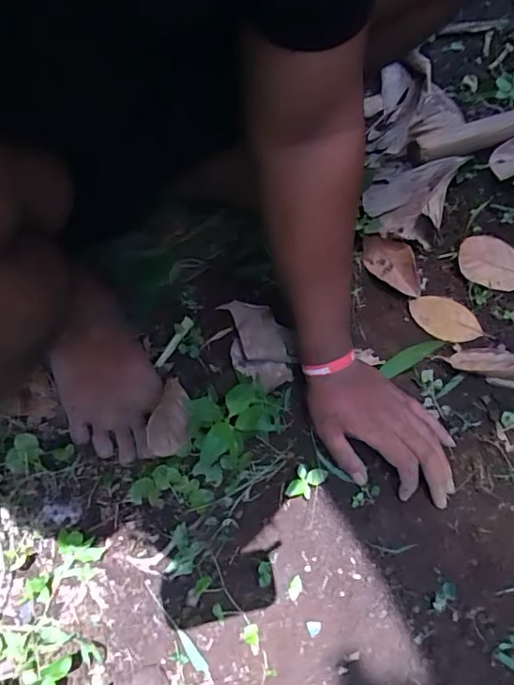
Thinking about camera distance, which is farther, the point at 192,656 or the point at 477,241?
the point at 477,241

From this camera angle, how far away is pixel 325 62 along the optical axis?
0.372 metres

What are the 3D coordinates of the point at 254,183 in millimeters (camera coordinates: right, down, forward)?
(-3, -192, 633)

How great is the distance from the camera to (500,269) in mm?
624

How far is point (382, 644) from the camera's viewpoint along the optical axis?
0.487 m

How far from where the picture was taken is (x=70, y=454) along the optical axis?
53.4cm

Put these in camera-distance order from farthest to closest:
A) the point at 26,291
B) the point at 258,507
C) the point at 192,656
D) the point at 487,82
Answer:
the point at 487,82 → the point at 258,507 → the point at 192,656 → the point at 26,291

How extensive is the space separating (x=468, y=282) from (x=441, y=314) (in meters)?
0.055

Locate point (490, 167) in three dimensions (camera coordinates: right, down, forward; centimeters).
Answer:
(31.4, -23.5, 70.4)

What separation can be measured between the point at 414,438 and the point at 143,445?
0.911 feet

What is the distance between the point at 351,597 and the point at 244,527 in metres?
0.121

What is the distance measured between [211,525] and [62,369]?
0.747 feet

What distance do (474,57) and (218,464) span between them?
723 mm

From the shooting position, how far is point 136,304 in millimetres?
606

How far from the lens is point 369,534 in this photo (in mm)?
524

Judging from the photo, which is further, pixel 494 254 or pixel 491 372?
pixel 494 254

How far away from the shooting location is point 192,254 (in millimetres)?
627

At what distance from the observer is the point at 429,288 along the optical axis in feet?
2.089

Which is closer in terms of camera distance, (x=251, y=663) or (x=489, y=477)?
(x=251, y=663)

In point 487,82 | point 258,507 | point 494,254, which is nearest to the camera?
point 258,507

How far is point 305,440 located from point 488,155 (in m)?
0.468

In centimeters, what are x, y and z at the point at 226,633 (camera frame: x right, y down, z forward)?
(-2.9, 27.3, 48.9)

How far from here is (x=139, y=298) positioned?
0.608m
